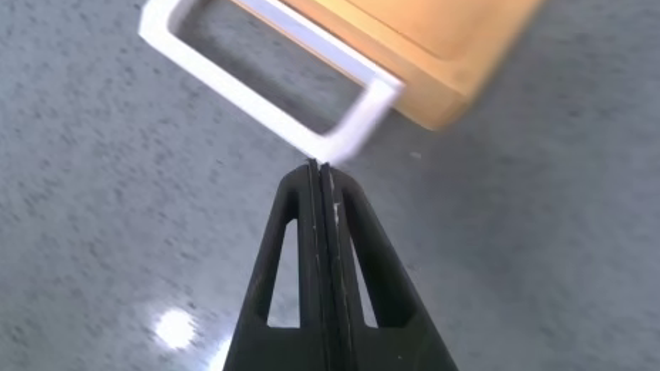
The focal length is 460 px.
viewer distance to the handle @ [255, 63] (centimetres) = 29.8
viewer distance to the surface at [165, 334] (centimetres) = 27.8
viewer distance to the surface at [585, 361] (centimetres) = 27.7
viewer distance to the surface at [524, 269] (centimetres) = 28.3
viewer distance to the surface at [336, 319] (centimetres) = 7.8
